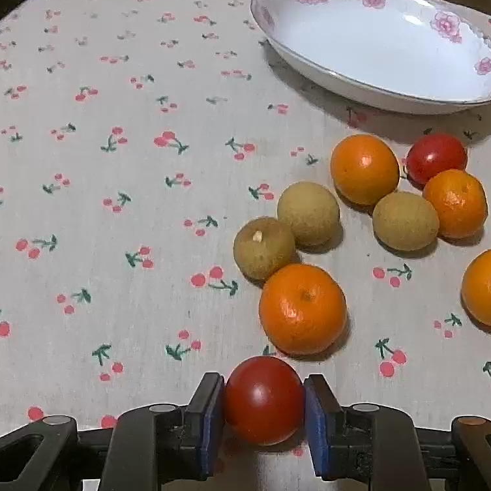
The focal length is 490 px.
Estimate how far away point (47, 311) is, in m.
0.185
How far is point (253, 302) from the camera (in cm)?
20.2
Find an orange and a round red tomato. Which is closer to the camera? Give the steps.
Orange: at (302, 315), depth ≈ 17.6 cm
Round red tomato: at (263, 388), depth ≈ 14.6 cm
Compare the depths: 14.6 < 17.6
Closer: round red tomato
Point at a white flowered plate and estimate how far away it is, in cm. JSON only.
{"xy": [386, 47], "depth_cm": 33.5}
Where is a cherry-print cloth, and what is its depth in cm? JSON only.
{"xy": [31, 250], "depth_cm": 19.9}
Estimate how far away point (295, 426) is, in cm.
14.9
